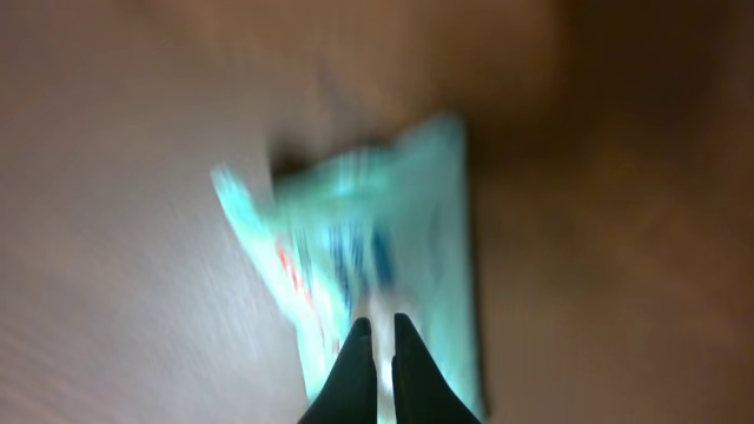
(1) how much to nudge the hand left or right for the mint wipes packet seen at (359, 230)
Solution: Left: 0.2 inches
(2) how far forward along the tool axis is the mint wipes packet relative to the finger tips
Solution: 2.5 inches
